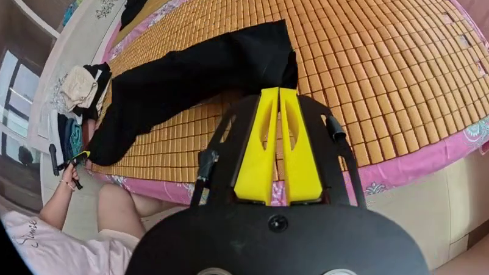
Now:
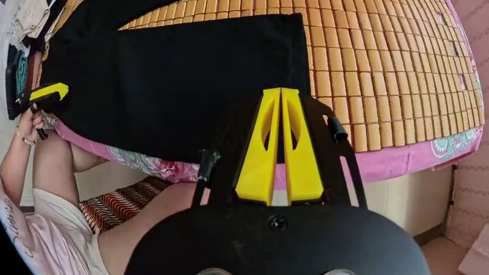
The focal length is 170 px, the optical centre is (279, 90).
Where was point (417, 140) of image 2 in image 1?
[450, 133]
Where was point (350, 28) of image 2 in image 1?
[373, 59]
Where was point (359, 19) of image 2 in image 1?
[378, 48]
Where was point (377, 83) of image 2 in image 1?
[404, 97]
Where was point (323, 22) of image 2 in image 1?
[350, 61]
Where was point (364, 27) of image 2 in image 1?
[384, 54]
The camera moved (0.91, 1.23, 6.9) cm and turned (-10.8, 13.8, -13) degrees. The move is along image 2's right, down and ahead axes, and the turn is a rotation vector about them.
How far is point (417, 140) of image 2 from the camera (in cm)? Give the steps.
Match in image 1: (450, 133)
Lens distortion: too large to triangulate
Depth by eye ~ 17.8 cm
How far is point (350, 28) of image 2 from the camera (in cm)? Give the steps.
Match in image 1: (373, 59)
Lens distortion: too large to triangulate
Depth by eye ~ 22.1 cm
